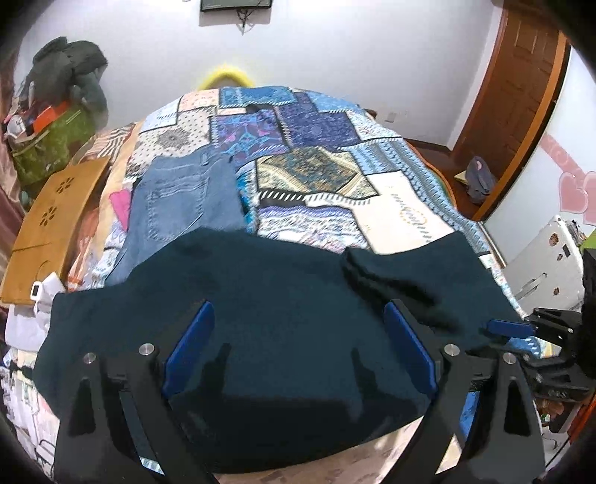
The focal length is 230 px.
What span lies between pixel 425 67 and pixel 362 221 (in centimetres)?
180.2

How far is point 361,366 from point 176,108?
2.570ft

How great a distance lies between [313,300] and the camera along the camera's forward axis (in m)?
0.20

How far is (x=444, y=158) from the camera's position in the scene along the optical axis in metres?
1.85

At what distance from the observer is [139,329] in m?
0.17

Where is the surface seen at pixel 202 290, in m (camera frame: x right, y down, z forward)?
(-0.088, 0.047, 0.194)

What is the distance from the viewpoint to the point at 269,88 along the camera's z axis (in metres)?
0.70

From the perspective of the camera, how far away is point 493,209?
3.368 ft

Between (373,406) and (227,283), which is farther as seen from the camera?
(227,283)

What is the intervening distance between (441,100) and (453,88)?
0.653 feet

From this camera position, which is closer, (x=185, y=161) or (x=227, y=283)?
(x=227, y=283)

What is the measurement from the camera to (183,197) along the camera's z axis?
34.5 cm

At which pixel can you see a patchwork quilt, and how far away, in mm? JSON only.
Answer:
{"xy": [320, 179], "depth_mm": 417}

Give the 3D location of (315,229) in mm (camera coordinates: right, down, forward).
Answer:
(25, -16, 346)

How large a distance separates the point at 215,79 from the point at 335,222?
133.2 cm

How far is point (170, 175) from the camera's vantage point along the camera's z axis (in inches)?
14.87

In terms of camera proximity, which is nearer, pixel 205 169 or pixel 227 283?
pixel 227 283

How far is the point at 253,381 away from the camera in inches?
5.64

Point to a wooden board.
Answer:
(52, 216)
